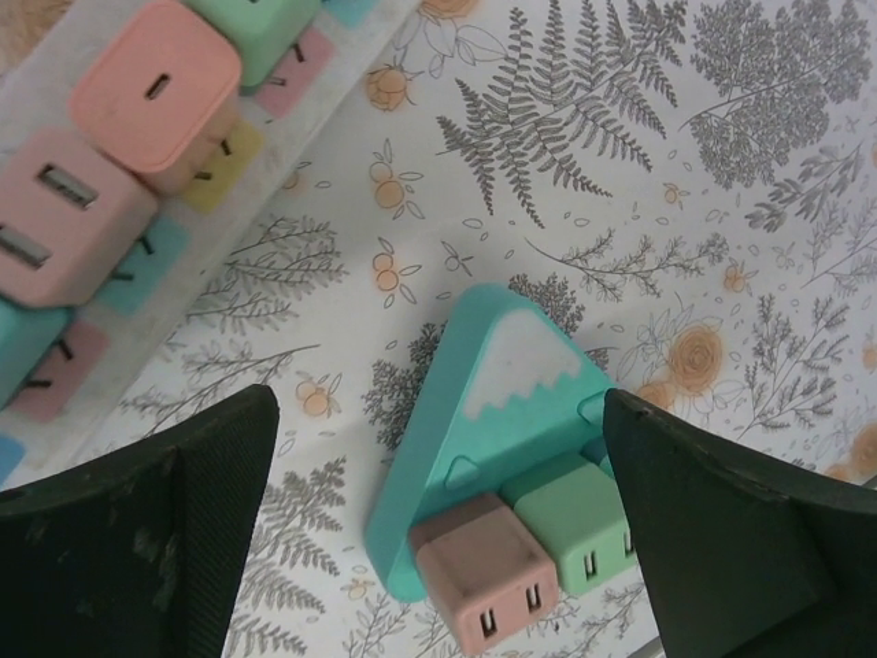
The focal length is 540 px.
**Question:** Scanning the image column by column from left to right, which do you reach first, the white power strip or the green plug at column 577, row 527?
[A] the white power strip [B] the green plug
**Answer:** [A]

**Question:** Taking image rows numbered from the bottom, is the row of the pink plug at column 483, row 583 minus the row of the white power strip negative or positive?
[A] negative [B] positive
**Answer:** [A]

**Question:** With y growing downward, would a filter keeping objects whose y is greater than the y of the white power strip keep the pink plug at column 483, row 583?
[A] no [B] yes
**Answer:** [B]

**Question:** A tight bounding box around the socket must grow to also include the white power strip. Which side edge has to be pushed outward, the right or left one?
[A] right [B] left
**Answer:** [B]

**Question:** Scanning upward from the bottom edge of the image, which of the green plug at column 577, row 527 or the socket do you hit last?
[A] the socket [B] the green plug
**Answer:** [A]

